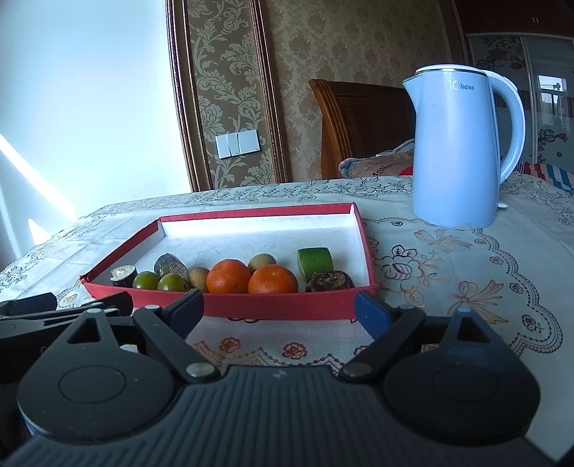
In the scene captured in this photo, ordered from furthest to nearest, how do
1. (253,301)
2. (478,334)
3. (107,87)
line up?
(107,87) → (253,301) → (478,334)

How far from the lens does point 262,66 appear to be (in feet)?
3.211

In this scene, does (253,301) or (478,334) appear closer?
(478,334)

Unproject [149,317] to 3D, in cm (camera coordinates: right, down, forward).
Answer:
(-4.3, 3.0, 7.8)

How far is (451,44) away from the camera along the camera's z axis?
70.47 inches

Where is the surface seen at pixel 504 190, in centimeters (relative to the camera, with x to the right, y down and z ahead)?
(49.0, -8.0, 42.1)

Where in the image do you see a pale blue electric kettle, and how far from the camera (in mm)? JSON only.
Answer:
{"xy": [456, 151], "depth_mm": 297}

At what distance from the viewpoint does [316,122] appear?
1.241 meters

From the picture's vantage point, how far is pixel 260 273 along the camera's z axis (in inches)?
9.11

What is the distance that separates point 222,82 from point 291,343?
3.285 feet

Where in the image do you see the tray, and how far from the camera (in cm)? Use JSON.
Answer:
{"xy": [273, 305], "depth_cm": 20.8}

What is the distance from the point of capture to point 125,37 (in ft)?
2.305

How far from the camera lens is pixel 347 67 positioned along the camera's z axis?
1263 millimetres

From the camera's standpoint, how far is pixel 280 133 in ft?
3.636

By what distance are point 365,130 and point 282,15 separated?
72.4 centimetres

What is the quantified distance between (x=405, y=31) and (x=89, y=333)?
7.592 feet

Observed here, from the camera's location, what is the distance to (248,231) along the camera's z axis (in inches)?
15.56

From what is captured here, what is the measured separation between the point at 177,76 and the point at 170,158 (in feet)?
1.034

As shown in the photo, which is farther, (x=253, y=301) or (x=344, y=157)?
(x=344, y=157)
